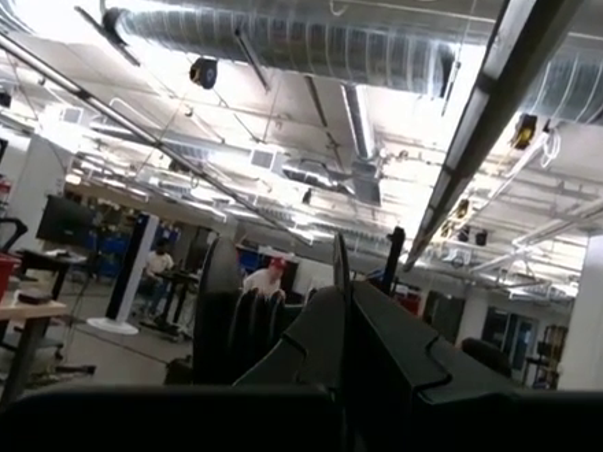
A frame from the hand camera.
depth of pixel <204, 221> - 18ft
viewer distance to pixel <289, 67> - 9ft
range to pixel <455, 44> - 7ft
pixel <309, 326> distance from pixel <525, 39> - 5ft
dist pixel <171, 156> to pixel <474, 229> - 12ft
